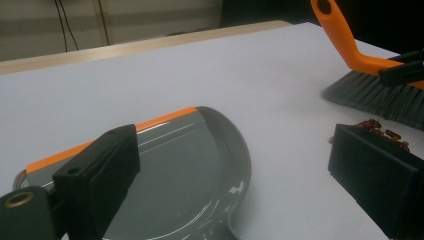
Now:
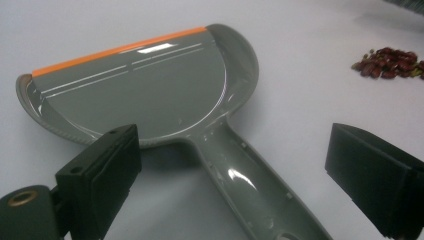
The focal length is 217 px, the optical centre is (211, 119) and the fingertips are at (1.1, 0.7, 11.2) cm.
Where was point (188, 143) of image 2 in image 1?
out of view
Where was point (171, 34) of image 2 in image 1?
[166, 115]
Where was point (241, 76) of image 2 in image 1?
[233, 162]
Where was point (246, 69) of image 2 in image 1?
[237, 153]
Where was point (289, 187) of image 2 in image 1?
out of view
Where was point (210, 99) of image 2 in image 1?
[206, 188]
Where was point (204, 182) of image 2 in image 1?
out of view
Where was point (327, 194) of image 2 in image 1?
out of view
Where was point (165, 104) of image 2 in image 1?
[164, 195]
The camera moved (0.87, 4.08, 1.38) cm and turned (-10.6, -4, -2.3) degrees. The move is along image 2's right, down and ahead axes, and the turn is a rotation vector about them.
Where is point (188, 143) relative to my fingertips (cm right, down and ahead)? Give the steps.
In image 1: out of view, so can't triangulate
Estimated depth ~ 15.6 cm
Right of the camera = (x - centre x) * depth / focal length = (188 - 211) * 15.6 / 217 = -1.7 cm
Down from the camera = (y - centre y) * depth / focal length = (143 - 119) * 15.6 / 217 = 1.7 cm
Offset = (right, down, depth) - fingertips = (-1.7, 1.7, 15.6) - (1.1, 0.7, 11.2) = (-2.8, 1.0, 4.4) cm
Would closing now pinch that exact spot? no
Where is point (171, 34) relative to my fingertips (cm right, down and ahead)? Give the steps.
In image 1: (166, 115)
Lens distortion: small
With the camera's turn undone = (166, 115) rotated by (10.6, 4, 2.3) degrees = (182, 73)
Shift in y = 73 - 34 = 39 px
Pixels from centre = 73 - 119 = -46 px
Depth = (focal length * move down - pixels from centre * move ahead) / shift = (217 * 4.08 - (-46) * 1.38) / 39 = (885.36 - (-63.48)) / 39 = 948.84 / 39 = 24.3 cm
Right of the camera = (x - centre x) * depth / focal length = (171 - 211) * 24.3 / 217 = -4.5 cm
Down from the camera = (y - centre y) * depth / focal length = (34 - 119) * 24.3 / 217 = -9.5 cm
Offset = (right, down, depth) - fingertips = (-4.5, -9.5, 24.3) - (1.1, 0.7, 11.2) = (-5.6, -10.2, 13.1) cm
Would closing now pinch that exact spot? no
